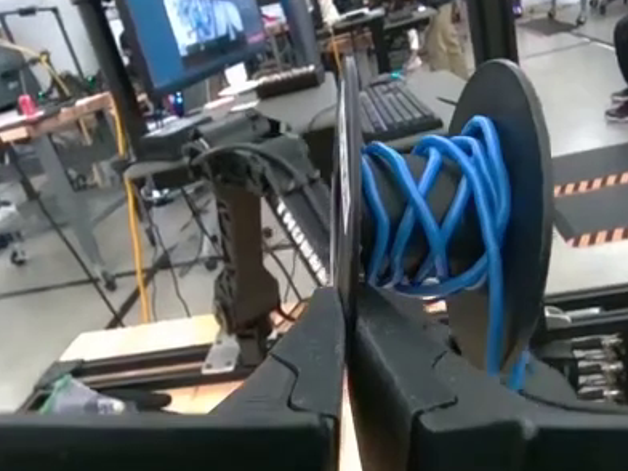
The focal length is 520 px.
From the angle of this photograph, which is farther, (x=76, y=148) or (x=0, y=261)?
(x=0, y=261)

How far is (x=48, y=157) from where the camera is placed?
2.572 m

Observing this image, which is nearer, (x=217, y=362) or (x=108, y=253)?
(x=217, y=362)

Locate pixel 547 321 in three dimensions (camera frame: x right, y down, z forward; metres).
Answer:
(0.292, 0.107, 0.659)

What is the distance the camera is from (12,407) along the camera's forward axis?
2.028m

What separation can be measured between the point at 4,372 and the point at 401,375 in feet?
8.782

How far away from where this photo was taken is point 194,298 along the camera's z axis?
7.947 feet

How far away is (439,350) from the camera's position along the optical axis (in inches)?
2.94

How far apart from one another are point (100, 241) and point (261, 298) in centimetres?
286.1

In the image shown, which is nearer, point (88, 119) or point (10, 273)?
point (88, 119)

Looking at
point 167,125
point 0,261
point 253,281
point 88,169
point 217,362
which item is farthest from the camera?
point 0,261

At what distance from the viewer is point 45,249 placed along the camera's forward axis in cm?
354.1

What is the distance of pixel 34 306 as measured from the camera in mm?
2793

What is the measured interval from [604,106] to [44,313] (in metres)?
3.557

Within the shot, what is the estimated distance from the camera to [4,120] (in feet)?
8.793

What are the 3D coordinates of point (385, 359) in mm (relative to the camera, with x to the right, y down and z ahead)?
(10, 17, 73)

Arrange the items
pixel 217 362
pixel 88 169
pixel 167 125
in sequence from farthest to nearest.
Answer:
pixel 88 169 > pixel 167 125 > pixel 217 362

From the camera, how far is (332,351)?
7.4 centimetres

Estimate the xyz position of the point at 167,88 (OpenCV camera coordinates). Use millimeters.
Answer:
(-269, -269, 935)

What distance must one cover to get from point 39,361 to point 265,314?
203.2 cm

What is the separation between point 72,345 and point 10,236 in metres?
3.142

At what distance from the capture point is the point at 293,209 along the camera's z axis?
0.408m

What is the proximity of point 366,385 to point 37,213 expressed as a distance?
3596 mm
